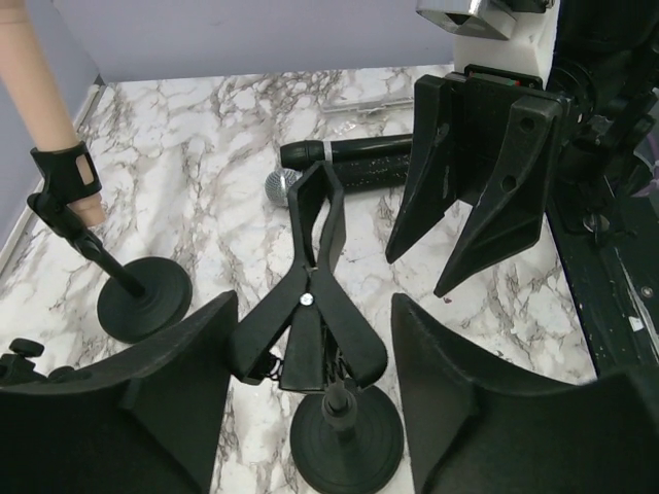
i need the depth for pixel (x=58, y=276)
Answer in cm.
52.3 cm

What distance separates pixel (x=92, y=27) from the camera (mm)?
700 mm

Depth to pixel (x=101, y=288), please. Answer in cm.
50.8 cm

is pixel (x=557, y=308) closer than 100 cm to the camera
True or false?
true

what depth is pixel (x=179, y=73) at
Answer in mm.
772 mm

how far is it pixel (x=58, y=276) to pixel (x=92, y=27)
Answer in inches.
18.4 in

